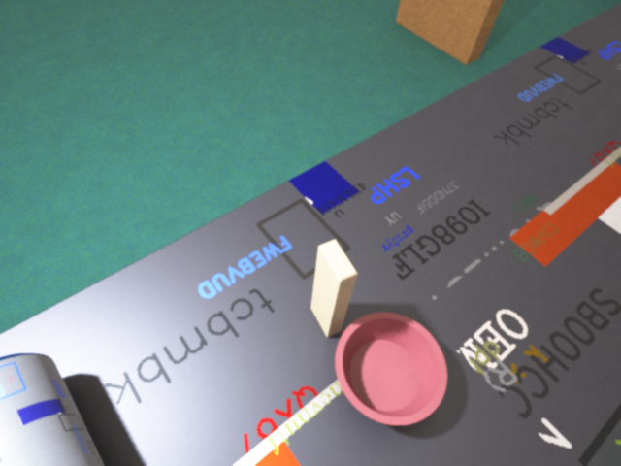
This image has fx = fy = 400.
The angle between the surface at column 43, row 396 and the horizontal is 51°.
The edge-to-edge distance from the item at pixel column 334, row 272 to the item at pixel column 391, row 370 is 0.6 cm.
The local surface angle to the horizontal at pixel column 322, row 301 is 90°.
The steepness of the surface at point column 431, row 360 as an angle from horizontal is 70°.
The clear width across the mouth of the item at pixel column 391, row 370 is 5.8 cm.
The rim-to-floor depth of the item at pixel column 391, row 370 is 1.9 cm.
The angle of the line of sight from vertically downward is 36°.
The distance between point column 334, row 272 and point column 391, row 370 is 9.0 cm.
